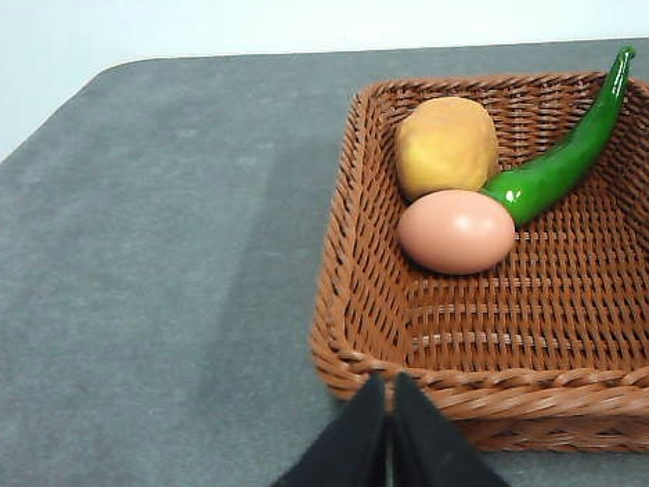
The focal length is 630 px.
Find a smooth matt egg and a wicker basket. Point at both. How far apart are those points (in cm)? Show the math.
Smooth matt egg: pixel (457, 233), depth ≈ 30.7 cm
Wicker basket: pixel (648, 320), depth ≈ 30.0 cm
Offset across the image ≈ 9.9 cm
Depth offset = 30.7 - 30.0 = 0.7 cm
Distance = sqrt(offset across the image^2 + depth offset^2) = sqrt(9.9^2 + 0.7^2) = 9.9 cm
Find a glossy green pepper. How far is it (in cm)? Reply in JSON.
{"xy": [527, 188], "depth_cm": 35.3}
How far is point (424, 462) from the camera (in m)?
0.087
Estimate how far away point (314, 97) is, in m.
0.591
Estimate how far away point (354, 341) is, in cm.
22.9
